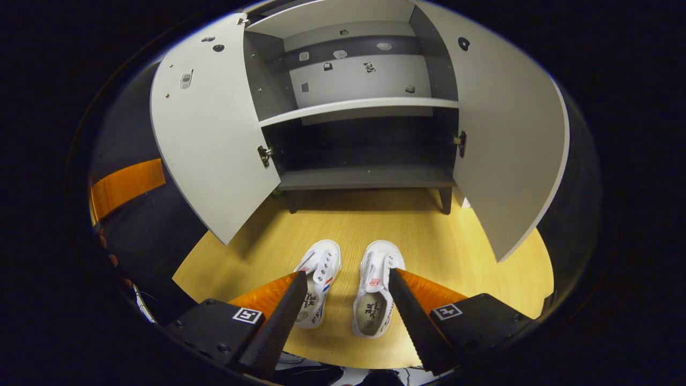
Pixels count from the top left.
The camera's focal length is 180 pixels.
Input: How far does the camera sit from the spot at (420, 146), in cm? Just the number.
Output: 54.6
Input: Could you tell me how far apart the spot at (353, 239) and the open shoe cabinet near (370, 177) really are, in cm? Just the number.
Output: 18.1
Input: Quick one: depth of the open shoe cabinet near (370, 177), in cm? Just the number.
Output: 41.3
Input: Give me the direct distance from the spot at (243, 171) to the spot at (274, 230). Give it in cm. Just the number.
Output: 25.0
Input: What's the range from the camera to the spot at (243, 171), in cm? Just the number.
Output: 32.1
